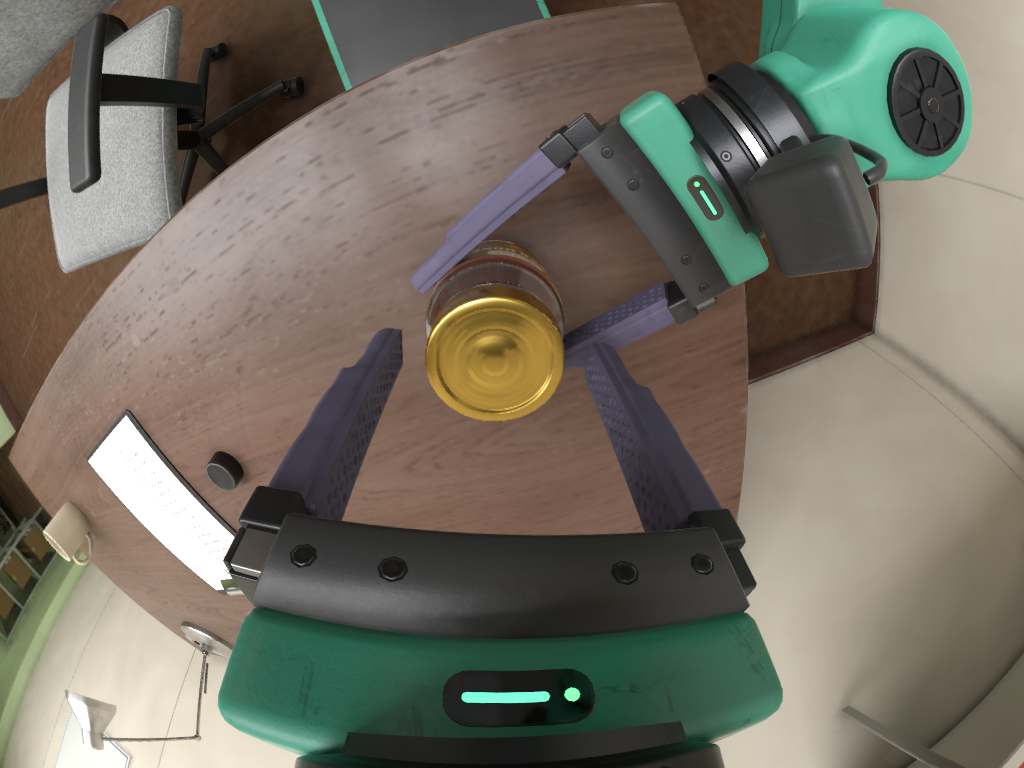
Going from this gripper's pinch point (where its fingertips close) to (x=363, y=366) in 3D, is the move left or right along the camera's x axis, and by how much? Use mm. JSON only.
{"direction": "left", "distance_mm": 44}

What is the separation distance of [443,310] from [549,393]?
5.6cm

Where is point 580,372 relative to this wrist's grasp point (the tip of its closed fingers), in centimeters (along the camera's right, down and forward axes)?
(5.6, 0.5, 11.0)

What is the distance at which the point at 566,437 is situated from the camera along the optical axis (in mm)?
306

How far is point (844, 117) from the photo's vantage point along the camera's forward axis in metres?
0.070

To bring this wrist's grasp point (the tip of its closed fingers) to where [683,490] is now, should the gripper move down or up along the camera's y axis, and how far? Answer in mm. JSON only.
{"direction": "down", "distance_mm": 40}

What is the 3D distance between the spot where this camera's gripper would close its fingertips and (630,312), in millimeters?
67

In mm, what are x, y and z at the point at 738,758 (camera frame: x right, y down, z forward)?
(348, 576, 320)

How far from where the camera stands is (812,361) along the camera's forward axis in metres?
0.990

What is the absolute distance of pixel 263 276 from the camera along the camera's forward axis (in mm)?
228

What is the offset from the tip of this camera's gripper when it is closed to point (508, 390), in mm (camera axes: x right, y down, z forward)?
(6, 16, -3)

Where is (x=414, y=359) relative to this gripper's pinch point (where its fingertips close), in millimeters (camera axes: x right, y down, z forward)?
(-61, -3, 99)

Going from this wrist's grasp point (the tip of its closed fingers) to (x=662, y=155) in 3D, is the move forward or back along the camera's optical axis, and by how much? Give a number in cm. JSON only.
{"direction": "back", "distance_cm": 5.6}

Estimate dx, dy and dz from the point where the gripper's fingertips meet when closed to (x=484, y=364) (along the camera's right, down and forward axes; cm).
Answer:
(-0.4, 0.6, -1.1)

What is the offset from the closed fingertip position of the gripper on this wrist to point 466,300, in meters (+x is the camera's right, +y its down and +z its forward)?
(-0.010, -0.018, -0.024)

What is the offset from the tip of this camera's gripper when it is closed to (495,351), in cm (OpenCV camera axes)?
(0.0, 0.1, -1.4)

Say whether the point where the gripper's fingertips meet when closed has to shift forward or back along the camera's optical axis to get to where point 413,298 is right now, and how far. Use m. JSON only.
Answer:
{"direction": "forward", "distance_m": 0.077}

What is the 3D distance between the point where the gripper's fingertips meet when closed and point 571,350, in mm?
50

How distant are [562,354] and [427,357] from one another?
0.054 metres

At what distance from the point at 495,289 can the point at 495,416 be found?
0.180 feet
